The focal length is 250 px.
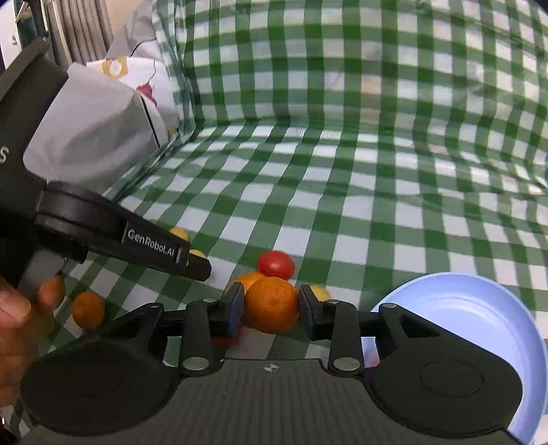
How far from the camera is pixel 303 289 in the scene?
5.00 inches

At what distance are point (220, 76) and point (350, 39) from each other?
0.245 metres

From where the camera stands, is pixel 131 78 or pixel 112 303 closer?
pixel 112 303

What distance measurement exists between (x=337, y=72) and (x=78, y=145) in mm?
420

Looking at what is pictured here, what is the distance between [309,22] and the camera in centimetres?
30.8

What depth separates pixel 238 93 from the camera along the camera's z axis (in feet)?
1.399

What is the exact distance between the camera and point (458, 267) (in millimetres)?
207

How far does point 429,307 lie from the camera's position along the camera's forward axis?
182 mm

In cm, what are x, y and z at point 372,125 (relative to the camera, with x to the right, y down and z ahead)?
(17.2, -17.8, 39.0)

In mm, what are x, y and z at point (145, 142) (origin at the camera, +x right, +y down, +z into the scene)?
(-230, -158, 402)

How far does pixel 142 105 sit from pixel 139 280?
0.990 feet

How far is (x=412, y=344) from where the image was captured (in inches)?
2.37

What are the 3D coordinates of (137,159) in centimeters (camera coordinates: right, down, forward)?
(-23.6, -12.3, 38.9)

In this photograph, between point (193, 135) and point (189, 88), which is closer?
point (189, 88)

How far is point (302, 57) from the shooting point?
35.5cm

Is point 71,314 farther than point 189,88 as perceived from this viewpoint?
No

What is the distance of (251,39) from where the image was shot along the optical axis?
0.354m

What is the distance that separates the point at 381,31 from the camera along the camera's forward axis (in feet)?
0.925

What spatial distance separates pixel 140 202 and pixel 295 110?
0.986 feet

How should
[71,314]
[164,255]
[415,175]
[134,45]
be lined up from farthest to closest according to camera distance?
1. [134,45]
2. [415,175]
3. [71,314]
4. [164,255]

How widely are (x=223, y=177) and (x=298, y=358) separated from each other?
0.261 meters

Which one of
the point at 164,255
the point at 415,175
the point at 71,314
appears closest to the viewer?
the point at 164,255

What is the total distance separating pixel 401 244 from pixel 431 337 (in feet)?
0.646
